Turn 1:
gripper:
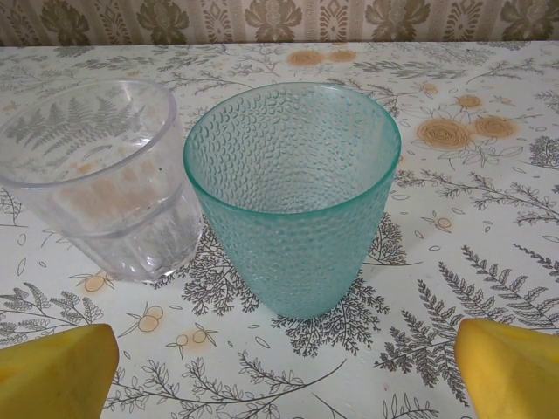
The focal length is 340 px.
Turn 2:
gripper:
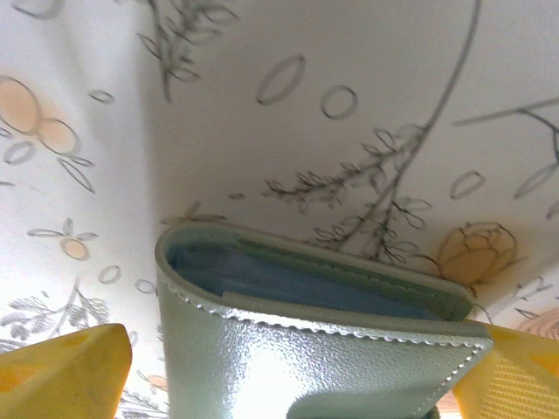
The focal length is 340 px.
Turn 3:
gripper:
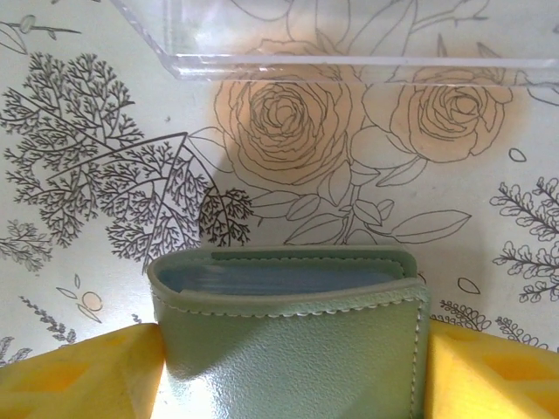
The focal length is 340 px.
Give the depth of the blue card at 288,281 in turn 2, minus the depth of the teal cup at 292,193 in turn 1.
-99 millimetres
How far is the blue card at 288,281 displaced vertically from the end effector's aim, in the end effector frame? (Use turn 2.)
21 millimetres up
